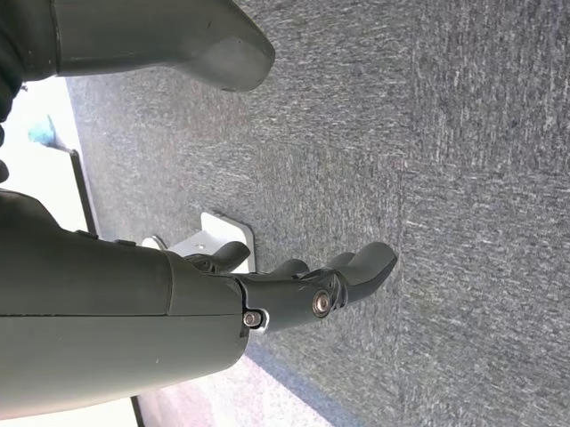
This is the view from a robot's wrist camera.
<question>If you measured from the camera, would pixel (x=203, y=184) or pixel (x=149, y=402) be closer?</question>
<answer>The closer one is pixel (x=203, y=184).</answer>
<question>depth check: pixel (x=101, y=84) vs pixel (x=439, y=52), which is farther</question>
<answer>Pixel (x=101, y=84) is more distant.</answer>
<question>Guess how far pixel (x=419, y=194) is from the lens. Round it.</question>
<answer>Pixel (x=419, y=194) sits about 70 cm away.</answer>
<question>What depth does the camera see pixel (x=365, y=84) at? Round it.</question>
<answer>It's roughly 73 cm from the lens.</answer>
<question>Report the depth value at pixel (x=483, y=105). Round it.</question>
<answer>58 cm or so.</answer>
